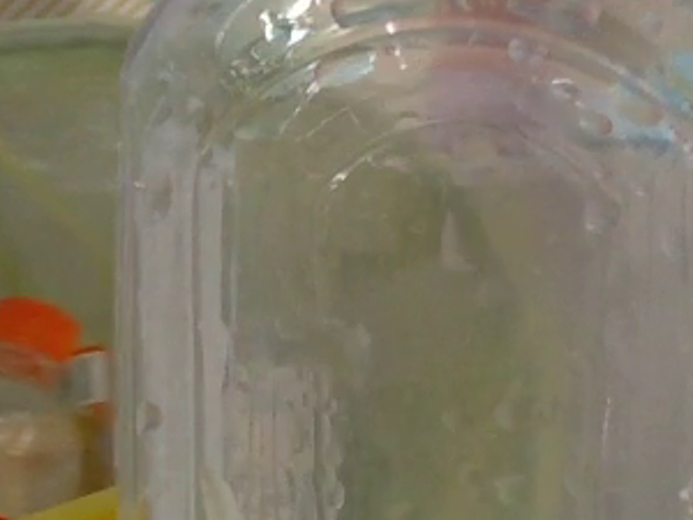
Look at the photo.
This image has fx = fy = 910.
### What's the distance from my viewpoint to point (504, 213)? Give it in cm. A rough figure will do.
Approximately 7 centimetres.

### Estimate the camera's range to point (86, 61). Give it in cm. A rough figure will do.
Approximately 32 centimetres.

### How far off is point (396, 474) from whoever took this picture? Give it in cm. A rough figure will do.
Approximately 8 centimetres.

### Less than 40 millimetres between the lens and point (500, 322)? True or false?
False.

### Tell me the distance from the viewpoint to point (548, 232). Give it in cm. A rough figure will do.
Approximately 7 centimetres.

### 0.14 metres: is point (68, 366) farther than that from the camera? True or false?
True.

